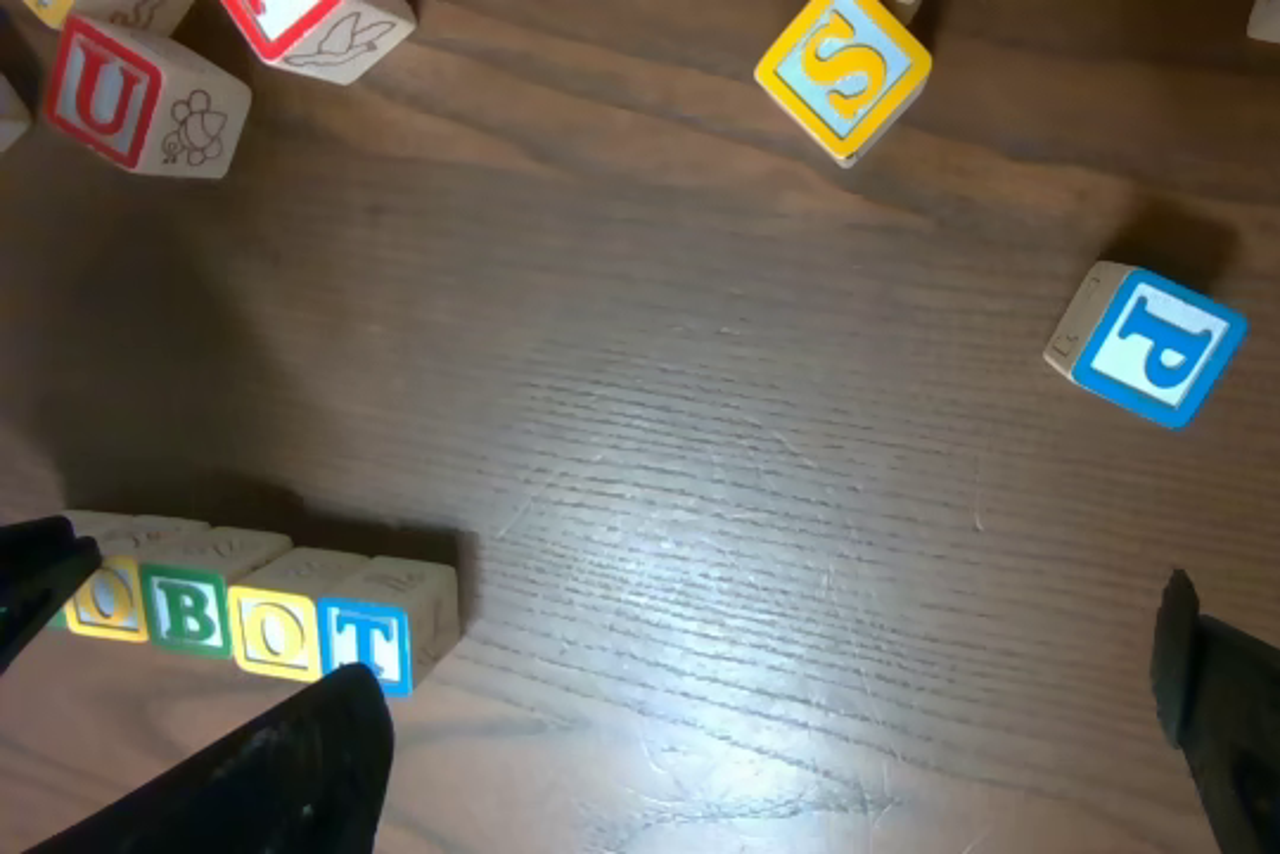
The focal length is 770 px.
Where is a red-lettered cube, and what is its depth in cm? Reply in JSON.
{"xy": [145, 103], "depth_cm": 19.6}
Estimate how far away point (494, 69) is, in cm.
21.1
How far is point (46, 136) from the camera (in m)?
0.236
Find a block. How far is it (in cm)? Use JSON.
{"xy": [1146, 342], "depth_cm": 17.6}
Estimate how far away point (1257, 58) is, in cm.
18.4
